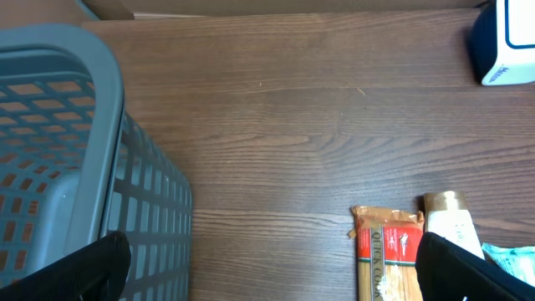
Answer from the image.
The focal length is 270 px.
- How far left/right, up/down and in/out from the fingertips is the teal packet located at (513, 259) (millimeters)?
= 304 to the right, 194 down, 170 forward
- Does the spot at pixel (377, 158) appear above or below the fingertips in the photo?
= above
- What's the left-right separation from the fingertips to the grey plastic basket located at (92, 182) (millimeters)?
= 95 to the left
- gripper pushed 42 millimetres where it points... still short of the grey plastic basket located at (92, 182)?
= yep
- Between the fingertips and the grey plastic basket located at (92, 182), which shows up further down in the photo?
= the fingertips
